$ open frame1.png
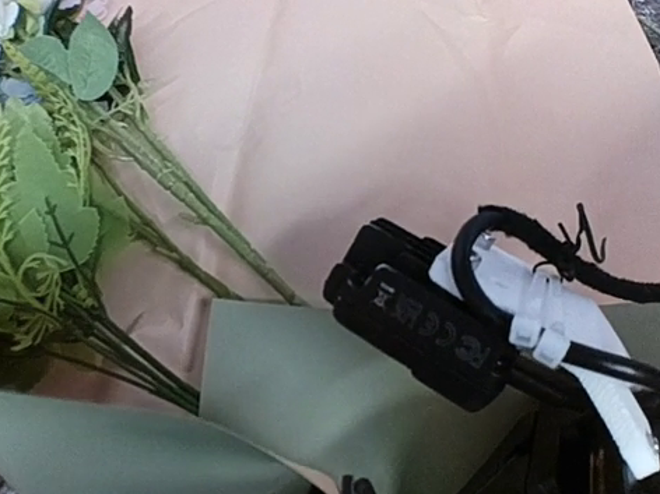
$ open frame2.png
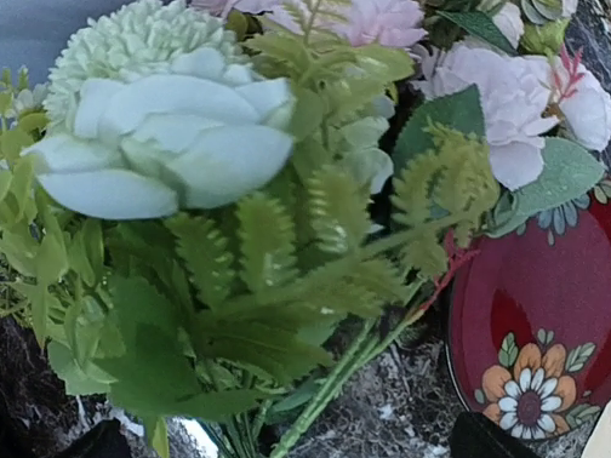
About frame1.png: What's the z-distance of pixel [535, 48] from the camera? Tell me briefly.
It's roughly 0.277 meters from the lens.

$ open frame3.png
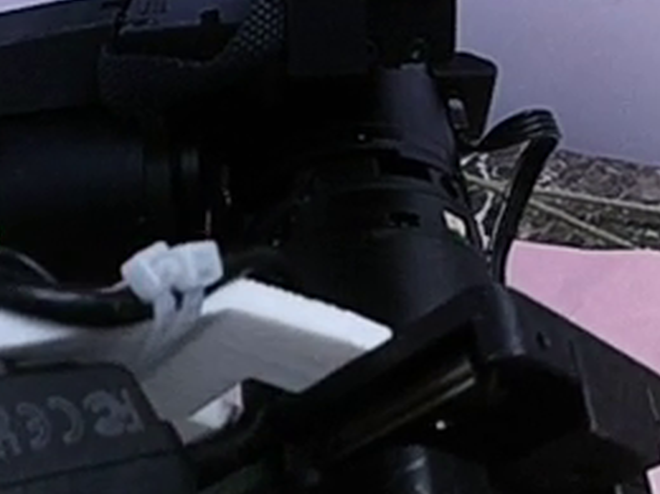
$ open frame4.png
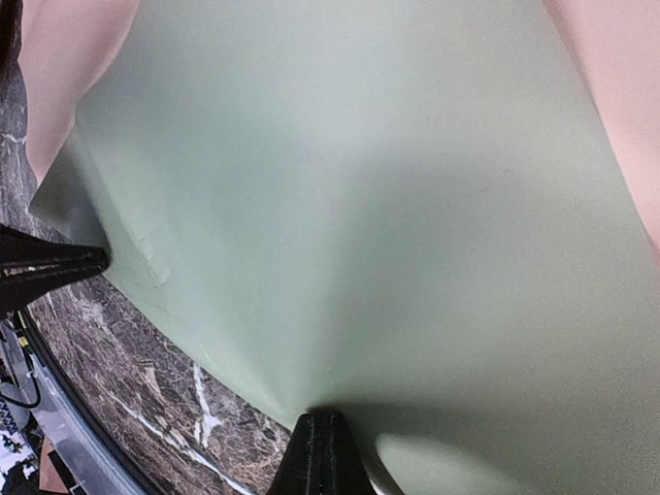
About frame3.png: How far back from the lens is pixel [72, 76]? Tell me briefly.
Around 0.183 meters.

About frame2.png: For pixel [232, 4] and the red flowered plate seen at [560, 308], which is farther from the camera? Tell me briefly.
The red flowered plate seen at [560, 308].

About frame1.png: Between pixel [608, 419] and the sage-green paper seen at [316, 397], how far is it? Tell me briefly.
It comes to 0.113 meters.

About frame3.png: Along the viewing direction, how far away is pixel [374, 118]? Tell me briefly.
0.188 meters or so.

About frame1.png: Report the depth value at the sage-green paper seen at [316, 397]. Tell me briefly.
0.179 meters.

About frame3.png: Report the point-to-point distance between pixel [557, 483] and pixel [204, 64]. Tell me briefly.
Roughly 0.109 meters in a straight line.

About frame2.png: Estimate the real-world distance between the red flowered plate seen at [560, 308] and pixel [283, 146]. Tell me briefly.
Roughly 0.205 meters in a straight line.

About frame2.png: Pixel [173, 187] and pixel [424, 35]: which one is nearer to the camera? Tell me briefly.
Pixel [173, 187].

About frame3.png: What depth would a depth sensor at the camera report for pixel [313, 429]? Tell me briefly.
0.139 meters from the camera.

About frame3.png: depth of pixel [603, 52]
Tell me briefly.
0.615 meters from the camera.

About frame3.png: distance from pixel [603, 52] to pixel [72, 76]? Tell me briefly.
About 0.516 meters apart.

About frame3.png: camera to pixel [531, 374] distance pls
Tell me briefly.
Roughly 0.123 meters from the viewpoint.

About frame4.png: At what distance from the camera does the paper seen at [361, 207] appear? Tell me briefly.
Roughly 0.071 meters from the viewpoint.

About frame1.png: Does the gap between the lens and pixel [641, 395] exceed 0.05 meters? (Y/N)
Y.

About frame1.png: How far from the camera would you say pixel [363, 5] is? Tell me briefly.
Close to 0.306 meters.

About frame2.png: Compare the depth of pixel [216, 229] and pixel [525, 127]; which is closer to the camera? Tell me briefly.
Pixel [216, 229], it seems.

